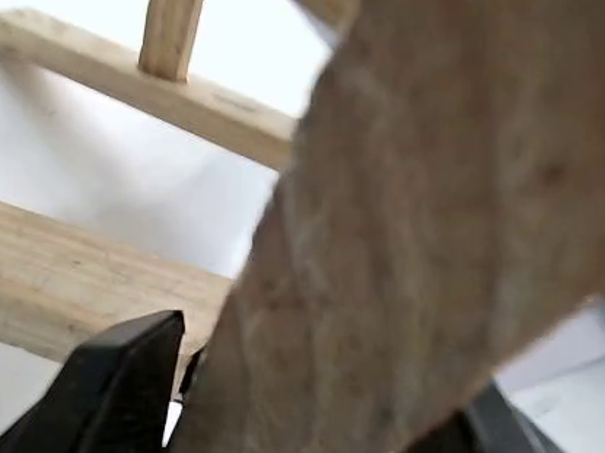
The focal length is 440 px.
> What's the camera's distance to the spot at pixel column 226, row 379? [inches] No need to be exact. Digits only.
3
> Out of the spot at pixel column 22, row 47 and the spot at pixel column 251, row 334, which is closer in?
spot at pixel column 251, row 334
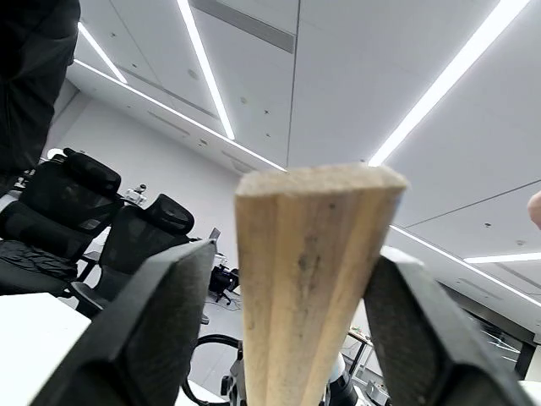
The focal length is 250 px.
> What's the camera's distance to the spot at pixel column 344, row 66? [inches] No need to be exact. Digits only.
73
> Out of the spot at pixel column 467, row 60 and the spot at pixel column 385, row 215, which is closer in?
spot at pixel column 385, row 215
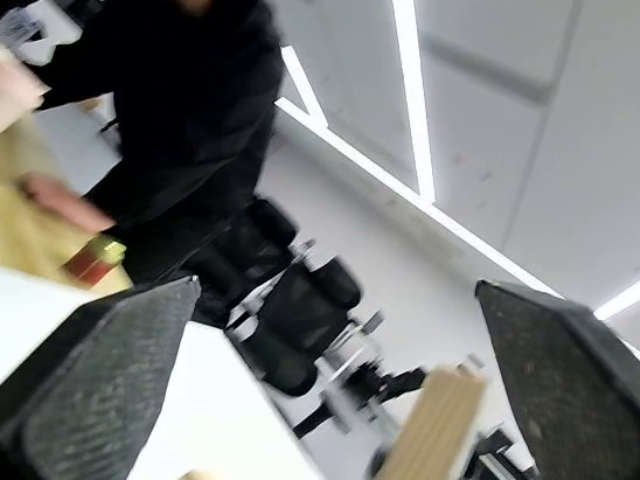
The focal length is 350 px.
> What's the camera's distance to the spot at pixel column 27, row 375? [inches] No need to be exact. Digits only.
2
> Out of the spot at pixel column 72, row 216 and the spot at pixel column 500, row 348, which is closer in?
spot at pixel column 500, row 348
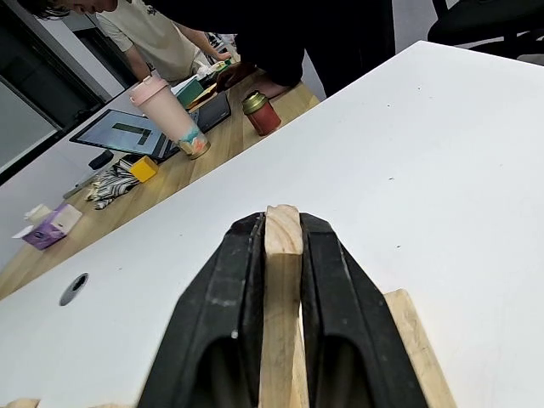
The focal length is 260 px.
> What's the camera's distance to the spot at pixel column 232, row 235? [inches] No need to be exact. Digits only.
3
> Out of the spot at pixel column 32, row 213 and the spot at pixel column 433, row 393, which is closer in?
spot at pixel column 433, row 393
